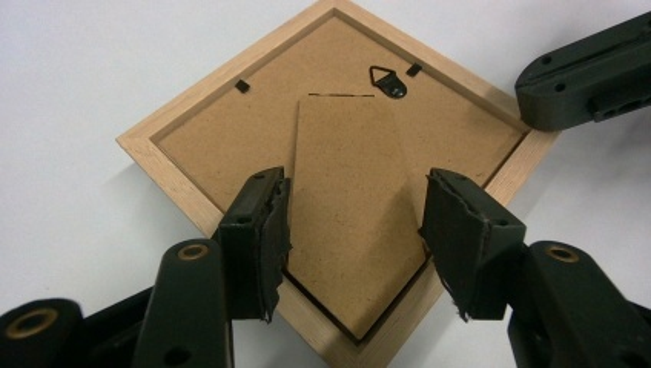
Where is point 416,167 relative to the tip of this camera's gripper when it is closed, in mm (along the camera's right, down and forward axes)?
(24, -13, 8)

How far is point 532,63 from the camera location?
11.0cm

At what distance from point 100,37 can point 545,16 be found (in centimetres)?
26.4

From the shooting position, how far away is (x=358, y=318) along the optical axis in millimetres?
95

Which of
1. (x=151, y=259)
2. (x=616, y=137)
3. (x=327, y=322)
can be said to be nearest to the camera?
(x=327, y=322)

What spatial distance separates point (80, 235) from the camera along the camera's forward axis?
138 millimetres

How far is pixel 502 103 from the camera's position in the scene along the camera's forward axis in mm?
130

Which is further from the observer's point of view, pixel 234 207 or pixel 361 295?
pixel 361 295

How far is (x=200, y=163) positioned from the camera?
122mm

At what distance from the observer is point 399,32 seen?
0.487 ft

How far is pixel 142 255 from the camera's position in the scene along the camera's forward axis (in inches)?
5.29

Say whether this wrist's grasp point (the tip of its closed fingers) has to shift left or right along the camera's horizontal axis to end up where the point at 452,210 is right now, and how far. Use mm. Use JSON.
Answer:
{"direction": "right", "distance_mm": 20}

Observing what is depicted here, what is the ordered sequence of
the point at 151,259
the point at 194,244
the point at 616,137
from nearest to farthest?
the point at 194,244, the point at 151,259, the point at 616,137

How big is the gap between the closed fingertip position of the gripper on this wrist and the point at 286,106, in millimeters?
51

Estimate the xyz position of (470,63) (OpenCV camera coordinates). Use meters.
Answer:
(0.080, -0.066, 0.182)

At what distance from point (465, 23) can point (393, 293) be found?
0.567 ft

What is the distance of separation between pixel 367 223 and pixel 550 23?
0.624ft

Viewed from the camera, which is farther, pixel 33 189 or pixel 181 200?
pixel 33 189

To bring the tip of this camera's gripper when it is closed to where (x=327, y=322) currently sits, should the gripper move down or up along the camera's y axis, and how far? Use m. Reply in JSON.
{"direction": "down", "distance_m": 0.032}

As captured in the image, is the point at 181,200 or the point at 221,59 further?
the point at 221,59

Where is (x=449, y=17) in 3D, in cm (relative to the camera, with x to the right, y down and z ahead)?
(7.4, -10.0, 19.8)

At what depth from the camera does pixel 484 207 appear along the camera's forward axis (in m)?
0.07

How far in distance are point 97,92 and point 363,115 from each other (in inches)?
5.60

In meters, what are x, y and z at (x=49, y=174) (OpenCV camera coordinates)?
(-0.126, -0.005, 0.151)

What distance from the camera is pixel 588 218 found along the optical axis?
5.58 inches

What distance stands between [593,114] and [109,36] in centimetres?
23.6

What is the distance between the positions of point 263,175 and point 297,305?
39mm
